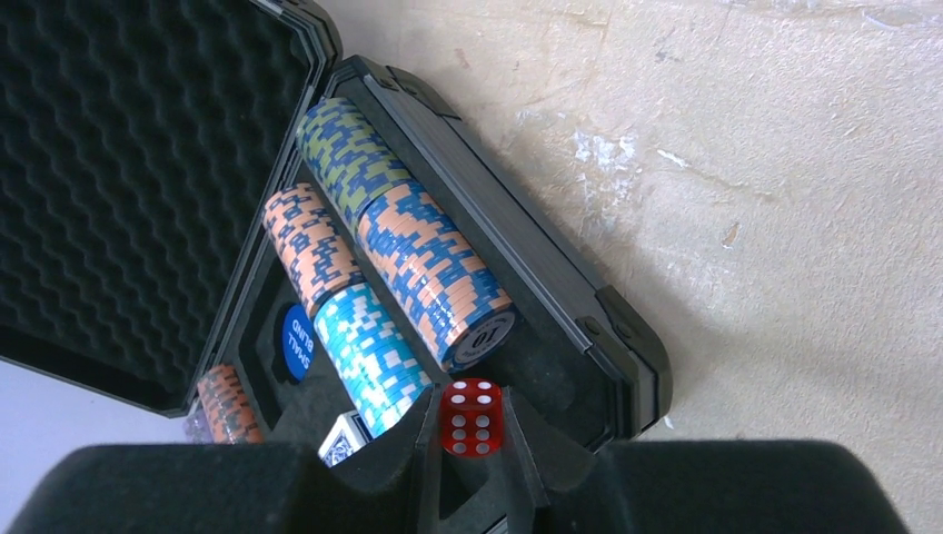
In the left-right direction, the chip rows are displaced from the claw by 1.6 centimeters left.
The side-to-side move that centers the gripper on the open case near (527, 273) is 1.9 centimeters right.
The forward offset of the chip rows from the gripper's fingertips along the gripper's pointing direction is 4.7 centimeters.
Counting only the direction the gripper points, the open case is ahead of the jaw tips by 3.7 centimeters.
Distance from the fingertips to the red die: 1.7 centimeters.
